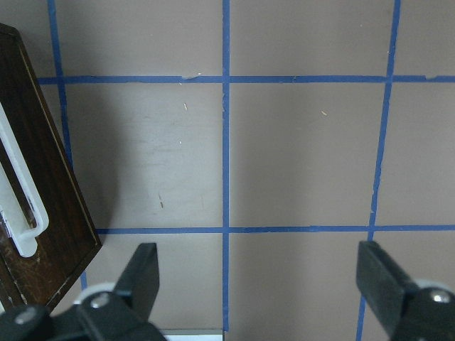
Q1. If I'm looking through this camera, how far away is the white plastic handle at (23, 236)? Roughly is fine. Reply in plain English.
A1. I'd say 14 inches.

